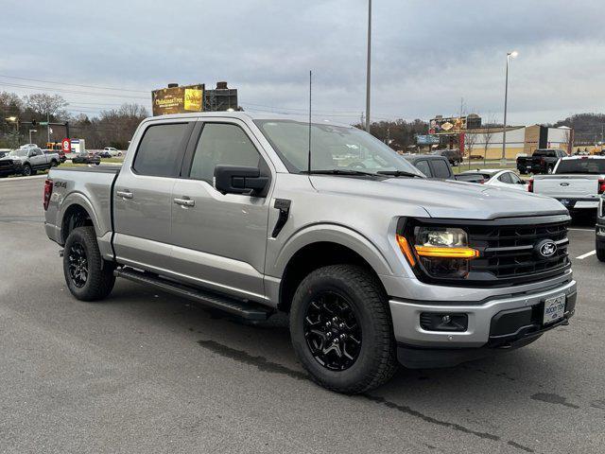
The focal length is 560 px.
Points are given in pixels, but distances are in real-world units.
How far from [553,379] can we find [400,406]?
1281 mm

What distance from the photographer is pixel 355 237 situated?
3592 millimetres

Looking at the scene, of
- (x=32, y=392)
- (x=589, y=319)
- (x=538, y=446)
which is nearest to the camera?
(x=538, y=446)

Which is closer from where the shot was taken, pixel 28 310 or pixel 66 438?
pixel 66 438

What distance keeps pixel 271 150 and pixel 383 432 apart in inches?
87.3

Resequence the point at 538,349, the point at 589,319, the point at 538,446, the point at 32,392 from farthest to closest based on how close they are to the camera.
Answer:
the point at 589,319, the point at 538,349, the point at 32,392, the point at 538,446

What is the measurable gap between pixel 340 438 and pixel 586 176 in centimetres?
1119

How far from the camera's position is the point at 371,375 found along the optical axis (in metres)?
3.57

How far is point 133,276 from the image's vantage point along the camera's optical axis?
544 centimetres

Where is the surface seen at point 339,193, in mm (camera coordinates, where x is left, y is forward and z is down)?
(-253, 3820, -228)

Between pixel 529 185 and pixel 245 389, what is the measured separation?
36.8ft

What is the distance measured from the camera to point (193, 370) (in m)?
4.24

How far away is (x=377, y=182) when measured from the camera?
12.7 feet

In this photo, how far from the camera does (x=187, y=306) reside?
6129 mm

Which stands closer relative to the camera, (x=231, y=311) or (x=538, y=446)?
(x=538, y=446)

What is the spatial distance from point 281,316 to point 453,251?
2.84 m

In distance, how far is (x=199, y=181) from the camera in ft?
15.7

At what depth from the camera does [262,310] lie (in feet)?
14.2

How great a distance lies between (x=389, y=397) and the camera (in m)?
3.78

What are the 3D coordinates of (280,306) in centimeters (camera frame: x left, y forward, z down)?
(17, 425, 60)

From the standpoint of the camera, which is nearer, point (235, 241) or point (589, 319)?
point (235, 241)

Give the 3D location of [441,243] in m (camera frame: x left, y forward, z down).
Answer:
(-0.83, 3.37, 0.10)

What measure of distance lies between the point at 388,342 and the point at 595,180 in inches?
418
